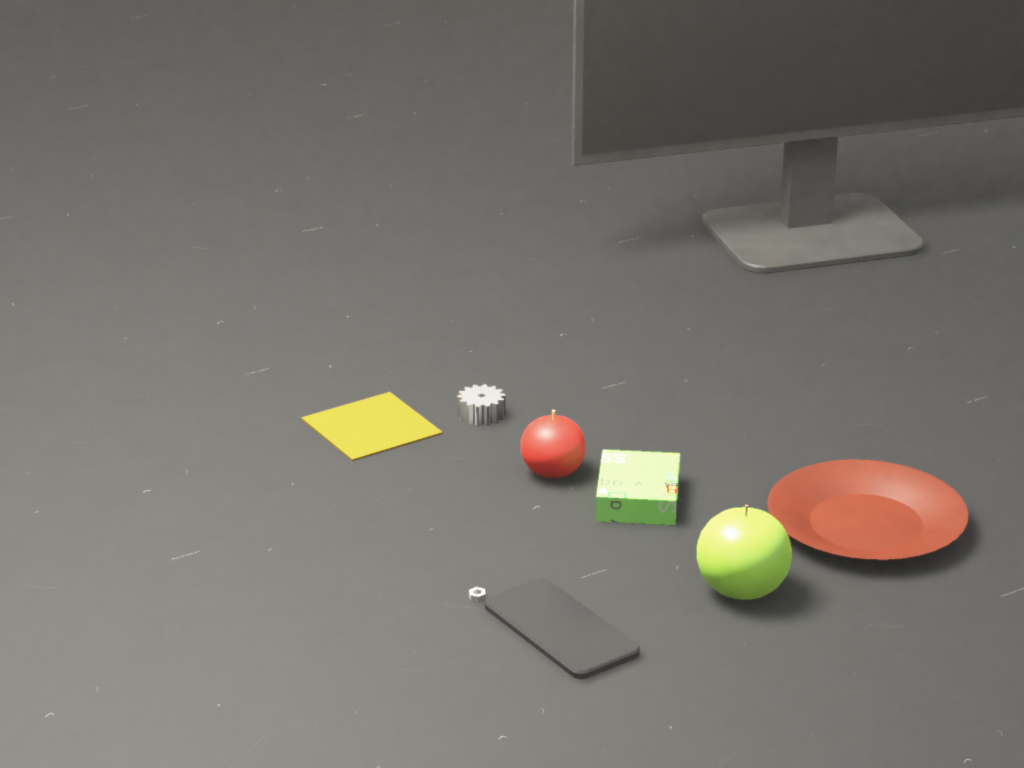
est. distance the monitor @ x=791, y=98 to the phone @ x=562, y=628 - 0.88 m
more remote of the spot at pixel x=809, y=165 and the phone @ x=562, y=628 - The spot at pixel x=809, y=165
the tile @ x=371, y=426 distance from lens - 2.41 m
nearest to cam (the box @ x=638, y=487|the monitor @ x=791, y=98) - The box
